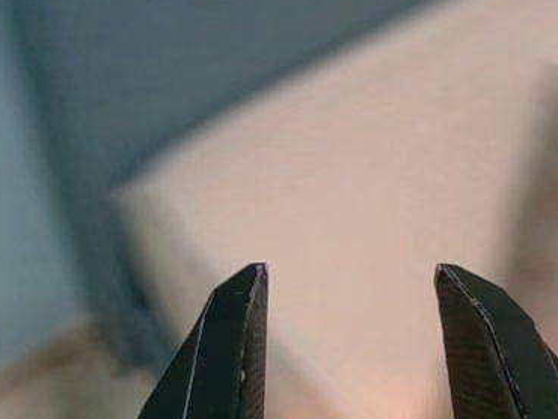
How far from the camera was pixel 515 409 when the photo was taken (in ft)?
0.247

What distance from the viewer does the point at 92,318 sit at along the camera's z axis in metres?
0.855

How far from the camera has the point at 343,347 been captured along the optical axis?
46.5 cm

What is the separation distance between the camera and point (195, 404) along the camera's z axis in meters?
0.076

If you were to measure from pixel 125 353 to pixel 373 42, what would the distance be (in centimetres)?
53.3

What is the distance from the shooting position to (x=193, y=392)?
78 mm

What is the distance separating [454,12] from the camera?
2.691 ft

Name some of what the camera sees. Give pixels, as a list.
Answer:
- mattress (349, 165)

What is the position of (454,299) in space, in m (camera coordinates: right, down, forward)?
(0.029, 0.015, 0.101)

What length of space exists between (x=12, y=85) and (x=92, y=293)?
28.3 cm

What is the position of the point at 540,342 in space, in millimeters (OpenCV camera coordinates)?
(36, 18, 83)

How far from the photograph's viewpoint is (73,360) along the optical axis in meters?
0.886

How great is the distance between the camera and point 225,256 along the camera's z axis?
0.518 m
